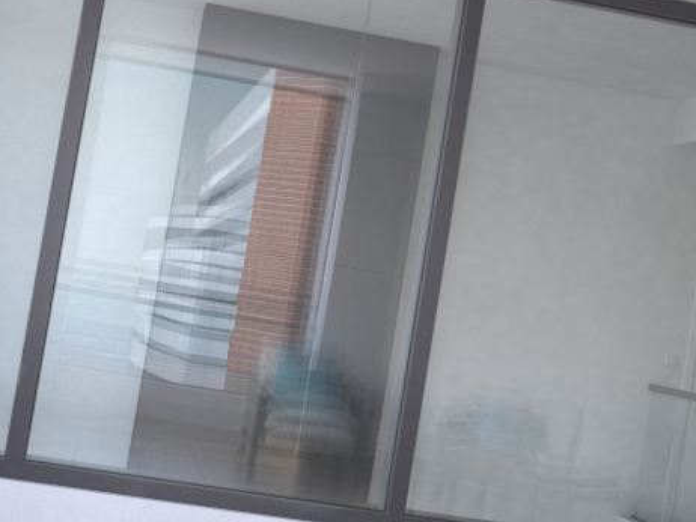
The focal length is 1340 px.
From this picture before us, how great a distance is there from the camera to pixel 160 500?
13.9ft

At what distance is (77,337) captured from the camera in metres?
4.23

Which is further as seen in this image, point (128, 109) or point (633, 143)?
point (633, 143)

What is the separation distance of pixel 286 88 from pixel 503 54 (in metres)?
0.74

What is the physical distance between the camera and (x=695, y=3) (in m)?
4.57

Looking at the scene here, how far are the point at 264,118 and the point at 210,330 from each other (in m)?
0.71

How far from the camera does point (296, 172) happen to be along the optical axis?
14.3 ft

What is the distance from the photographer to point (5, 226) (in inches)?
165

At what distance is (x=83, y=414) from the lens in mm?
4226

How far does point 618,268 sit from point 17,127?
6.69 ft

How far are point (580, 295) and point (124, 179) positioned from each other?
1.56 meters

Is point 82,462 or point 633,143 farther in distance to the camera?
point 633,143

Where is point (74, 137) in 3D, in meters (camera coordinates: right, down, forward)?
(-0.87, -0.39, 4.21)

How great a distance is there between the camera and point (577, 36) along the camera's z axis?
14.8 feet

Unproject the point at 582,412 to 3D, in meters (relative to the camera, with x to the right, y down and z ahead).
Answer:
(0.78, 0.51, 4.51)

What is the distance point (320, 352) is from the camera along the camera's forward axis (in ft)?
14.3

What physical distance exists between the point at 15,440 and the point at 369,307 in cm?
121

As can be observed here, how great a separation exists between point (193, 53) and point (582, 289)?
1512mm

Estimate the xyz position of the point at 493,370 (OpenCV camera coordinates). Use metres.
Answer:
(0.48, 0.36, 4.46)

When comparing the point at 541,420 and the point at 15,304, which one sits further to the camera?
the point at 541,420

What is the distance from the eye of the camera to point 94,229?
424 centimetres
